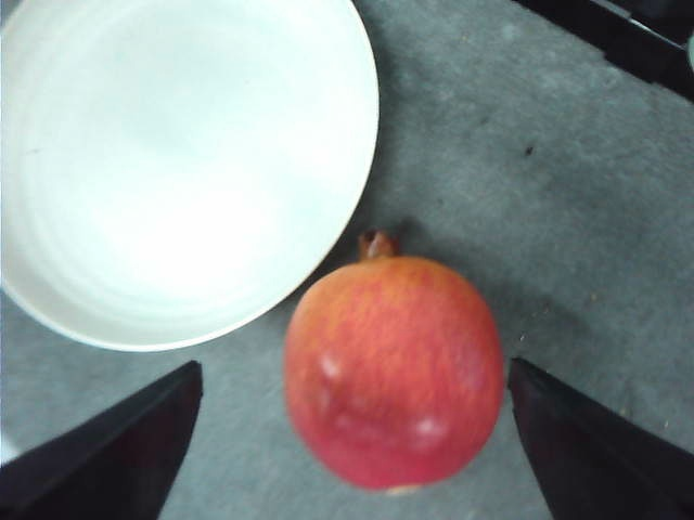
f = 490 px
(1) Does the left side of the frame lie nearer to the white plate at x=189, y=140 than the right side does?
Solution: yes
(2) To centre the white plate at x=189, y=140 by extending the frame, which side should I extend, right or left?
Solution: left
